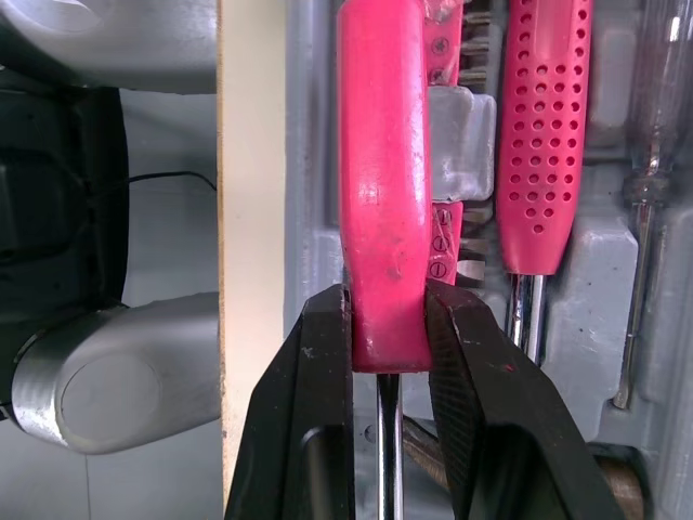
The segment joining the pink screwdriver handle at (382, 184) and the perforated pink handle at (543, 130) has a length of 0.055 m.
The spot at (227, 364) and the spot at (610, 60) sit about 0.154 m from each other.
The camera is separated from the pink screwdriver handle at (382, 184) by 0.085 m.
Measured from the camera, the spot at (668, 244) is 0.112 m away.
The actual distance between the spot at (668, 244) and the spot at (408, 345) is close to 0.081 m.
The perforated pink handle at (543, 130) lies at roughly 0.111 m from the camera.
